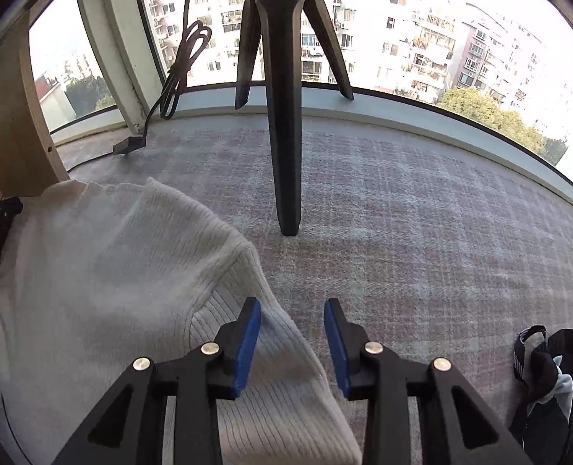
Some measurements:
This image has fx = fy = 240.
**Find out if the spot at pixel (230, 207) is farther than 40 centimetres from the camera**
nope

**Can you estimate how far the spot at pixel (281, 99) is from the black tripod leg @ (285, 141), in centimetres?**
It's about 2.5 centimetres.

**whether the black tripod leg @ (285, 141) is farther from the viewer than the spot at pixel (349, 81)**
nope

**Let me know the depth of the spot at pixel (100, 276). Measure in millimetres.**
Its depth is about 147 millimetres.

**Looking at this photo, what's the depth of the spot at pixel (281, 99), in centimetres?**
Close to 10.9 centimetres.

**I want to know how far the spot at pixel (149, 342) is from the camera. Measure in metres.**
The depth is 0.118 metres.

